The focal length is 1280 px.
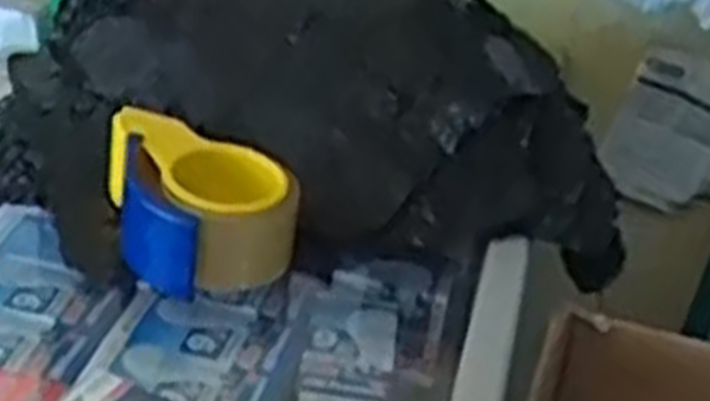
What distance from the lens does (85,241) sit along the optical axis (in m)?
0.922

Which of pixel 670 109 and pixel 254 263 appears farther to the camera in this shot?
pixel 670 109

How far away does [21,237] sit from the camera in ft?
3.092

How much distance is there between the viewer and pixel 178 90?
0.990 meters

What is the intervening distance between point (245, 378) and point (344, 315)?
102 mm

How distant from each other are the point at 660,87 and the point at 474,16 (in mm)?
383

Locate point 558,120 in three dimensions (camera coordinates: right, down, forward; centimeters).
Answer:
(15.8, -6.1, 99.9)

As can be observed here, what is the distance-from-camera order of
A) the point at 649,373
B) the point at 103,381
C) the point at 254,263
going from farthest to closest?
1. the point at 649,373
2. the point at 254,263
3. the point at 103,381

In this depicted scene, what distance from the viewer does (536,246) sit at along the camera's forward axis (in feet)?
3.102

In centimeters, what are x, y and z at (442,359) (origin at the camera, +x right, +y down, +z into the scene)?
(6.8, 12.4, 100.1)

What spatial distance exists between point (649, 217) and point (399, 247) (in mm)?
565

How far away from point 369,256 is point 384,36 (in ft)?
0.583

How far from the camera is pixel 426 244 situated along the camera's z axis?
0.922 metres

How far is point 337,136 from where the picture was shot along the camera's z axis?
0.908 m

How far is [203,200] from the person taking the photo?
79.8 cm

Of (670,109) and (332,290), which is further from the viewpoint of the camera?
(670,109)

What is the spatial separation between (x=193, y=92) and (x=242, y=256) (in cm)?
20.7

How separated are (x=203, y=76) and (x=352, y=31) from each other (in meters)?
0.123

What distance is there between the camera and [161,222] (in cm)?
77.7

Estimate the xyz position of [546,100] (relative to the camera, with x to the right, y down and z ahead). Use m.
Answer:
(0.149, -0.077, 1.005)

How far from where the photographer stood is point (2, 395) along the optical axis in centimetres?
70.1

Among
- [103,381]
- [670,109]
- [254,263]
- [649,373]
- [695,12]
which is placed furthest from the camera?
[670,109]
